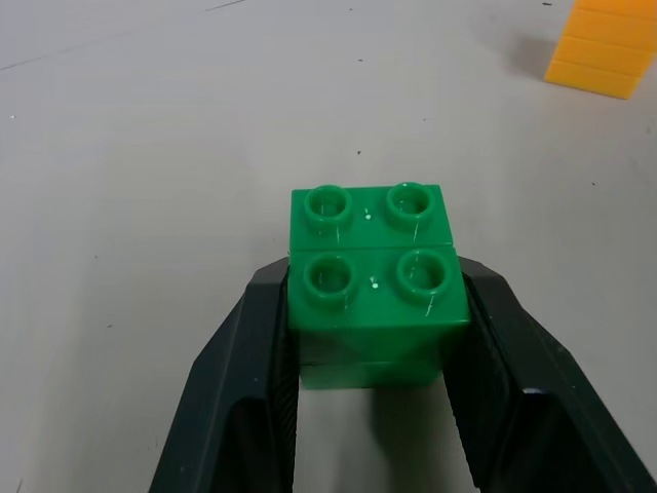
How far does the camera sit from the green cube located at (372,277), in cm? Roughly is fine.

8cm

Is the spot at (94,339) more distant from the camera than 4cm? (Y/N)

Y

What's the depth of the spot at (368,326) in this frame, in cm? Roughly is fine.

7cm

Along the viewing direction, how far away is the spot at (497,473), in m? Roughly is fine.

0.07m

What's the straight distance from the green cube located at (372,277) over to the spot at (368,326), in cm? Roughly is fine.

1cm

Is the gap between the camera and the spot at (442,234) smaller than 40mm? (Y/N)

N

